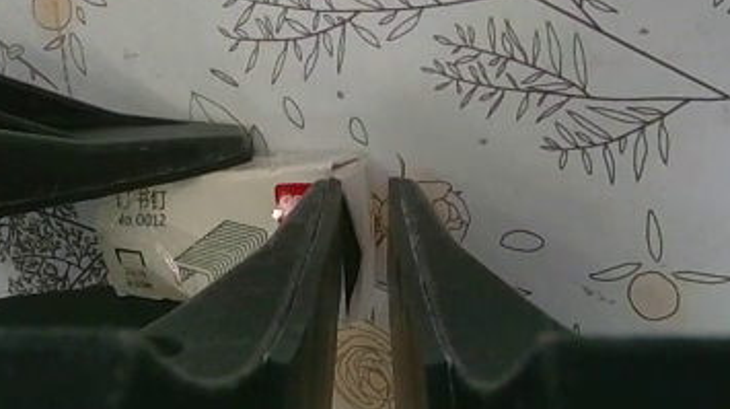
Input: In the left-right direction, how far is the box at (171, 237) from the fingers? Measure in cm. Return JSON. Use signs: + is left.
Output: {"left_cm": 3.9}
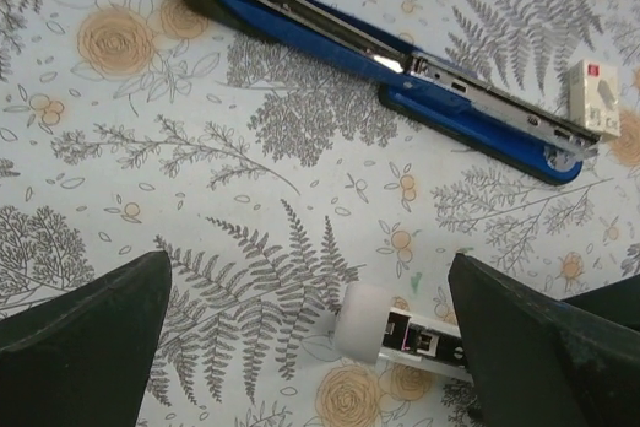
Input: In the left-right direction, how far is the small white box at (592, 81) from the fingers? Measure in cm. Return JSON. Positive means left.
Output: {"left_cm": -19.6}
